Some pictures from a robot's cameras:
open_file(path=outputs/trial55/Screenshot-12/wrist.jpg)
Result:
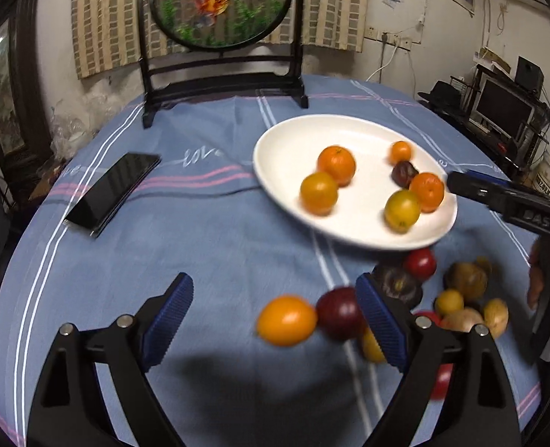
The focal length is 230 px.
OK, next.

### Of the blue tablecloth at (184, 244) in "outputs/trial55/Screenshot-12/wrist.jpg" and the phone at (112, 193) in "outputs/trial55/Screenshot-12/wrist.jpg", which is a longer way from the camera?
The phone.

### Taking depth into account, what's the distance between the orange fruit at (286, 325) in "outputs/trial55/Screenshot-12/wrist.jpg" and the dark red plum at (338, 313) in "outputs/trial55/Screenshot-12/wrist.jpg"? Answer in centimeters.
~3 cm.

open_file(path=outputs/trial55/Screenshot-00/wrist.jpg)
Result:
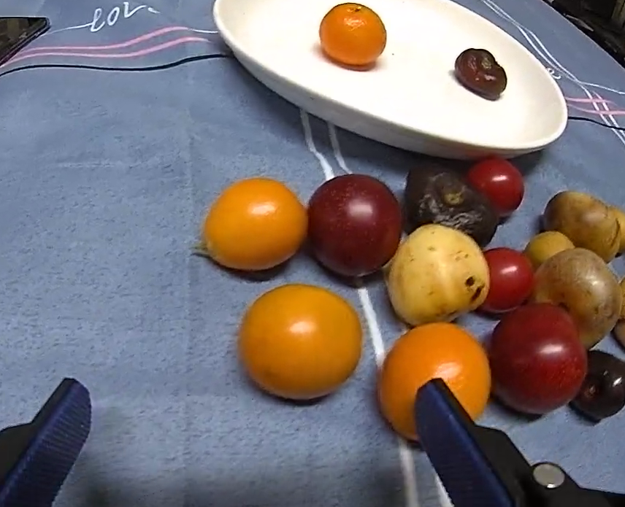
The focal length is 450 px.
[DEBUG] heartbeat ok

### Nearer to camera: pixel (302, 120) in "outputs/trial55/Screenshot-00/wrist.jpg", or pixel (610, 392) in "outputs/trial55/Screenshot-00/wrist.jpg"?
Pixel (610, 392) in "outputs/trial55/Screenshot-00/wrist.jpg".

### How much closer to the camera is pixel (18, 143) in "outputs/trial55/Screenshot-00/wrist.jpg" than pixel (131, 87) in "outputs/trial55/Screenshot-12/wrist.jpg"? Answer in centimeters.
66 cm.

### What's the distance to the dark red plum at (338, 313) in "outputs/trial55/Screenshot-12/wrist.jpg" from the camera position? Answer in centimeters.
~13 cm.

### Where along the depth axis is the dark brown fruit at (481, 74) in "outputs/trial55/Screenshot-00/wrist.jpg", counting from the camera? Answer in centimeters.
~29 cm.

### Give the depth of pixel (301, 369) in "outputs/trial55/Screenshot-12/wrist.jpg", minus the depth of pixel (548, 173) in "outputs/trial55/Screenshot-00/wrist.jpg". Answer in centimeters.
-13 cm.

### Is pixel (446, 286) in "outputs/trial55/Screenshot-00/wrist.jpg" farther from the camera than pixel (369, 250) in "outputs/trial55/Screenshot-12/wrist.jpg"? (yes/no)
No.

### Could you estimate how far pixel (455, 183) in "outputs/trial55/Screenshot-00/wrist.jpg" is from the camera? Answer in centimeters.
~20 cm.

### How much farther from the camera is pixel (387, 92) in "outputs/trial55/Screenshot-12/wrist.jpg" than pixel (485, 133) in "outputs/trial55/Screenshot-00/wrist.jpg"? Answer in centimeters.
29 cm.

